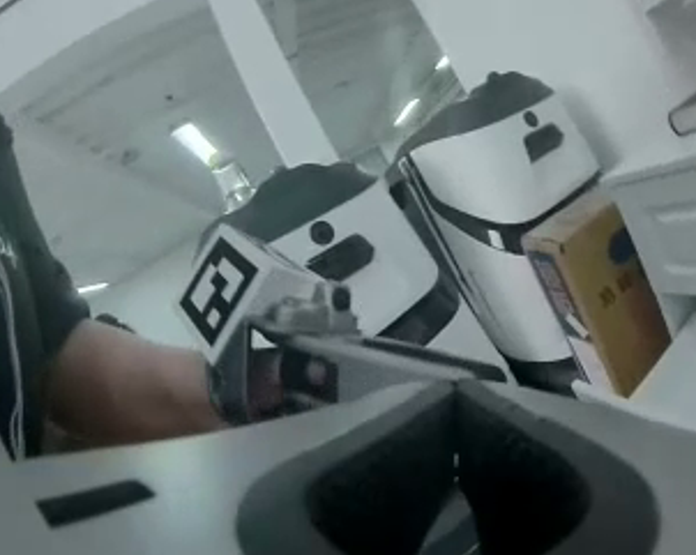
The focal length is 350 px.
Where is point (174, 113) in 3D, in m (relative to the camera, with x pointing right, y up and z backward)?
(-1.609, 1.358, -2.904)

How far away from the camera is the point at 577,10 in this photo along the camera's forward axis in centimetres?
73.9

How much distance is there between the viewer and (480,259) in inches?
38.22

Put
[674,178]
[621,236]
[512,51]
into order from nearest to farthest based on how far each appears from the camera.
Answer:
[674,178], [621,236], [512,51]

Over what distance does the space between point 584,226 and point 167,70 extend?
2.934 meters

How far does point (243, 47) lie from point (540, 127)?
4.677 ft

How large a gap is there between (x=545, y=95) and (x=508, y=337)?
0.783 meters

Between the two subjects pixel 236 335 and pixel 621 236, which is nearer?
pixel 236 335

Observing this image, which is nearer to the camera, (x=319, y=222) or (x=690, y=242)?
(x=690, y=242)

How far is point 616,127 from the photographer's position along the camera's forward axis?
0.856 meters

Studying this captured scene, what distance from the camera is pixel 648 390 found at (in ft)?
1.729

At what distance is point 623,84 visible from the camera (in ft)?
2.435

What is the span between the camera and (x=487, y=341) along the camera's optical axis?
3.051 ft

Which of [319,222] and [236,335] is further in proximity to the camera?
[319,222]

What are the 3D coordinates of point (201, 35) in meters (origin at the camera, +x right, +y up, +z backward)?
(-1.137, 1.618, -2.150)

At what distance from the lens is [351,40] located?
2930mm

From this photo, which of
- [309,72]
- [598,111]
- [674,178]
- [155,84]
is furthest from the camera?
[309,72]

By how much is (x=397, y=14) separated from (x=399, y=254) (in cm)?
311.3

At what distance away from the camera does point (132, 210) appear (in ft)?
13.565

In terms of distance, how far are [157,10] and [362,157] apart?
386.0 cm

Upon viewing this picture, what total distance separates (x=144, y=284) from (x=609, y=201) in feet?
19.101

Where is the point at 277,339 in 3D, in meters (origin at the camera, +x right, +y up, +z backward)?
(-0.036, -0.032, -0.187)

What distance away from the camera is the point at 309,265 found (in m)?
0.761
